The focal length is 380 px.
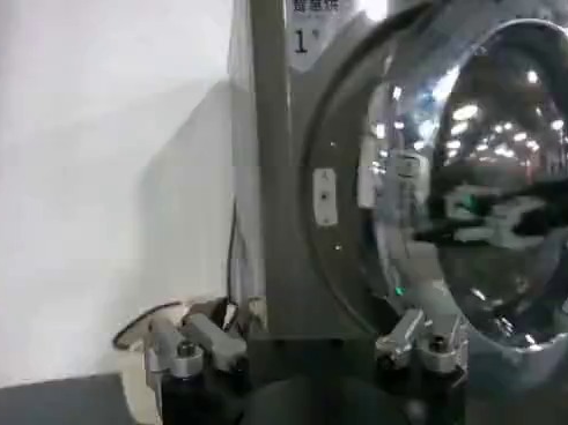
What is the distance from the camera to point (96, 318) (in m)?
1.14

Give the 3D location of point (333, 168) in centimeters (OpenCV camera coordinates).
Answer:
(7.3, -6.5, 56.1)

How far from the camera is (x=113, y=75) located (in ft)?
3.87

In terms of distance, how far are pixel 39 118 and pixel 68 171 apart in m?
0.17

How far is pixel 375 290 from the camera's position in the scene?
56.9 centimetres

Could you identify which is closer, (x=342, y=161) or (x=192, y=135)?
(x=342, y=161)

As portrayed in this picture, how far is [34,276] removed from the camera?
1116 mm

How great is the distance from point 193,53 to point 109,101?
303 millimetres

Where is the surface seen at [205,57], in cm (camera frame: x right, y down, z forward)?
(-25.4, -50.2, 123.6)

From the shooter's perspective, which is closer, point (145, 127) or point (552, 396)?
point (552, 396)

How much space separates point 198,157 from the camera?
1.23 metres

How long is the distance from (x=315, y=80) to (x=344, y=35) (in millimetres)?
78

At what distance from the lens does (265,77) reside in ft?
1.80

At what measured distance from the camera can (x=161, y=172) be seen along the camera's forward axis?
1204mm

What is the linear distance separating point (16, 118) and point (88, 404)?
833 mm

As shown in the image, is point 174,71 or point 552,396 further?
point 174,71

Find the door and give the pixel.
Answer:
(492, 173)

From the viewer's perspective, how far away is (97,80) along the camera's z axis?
116.8 cm
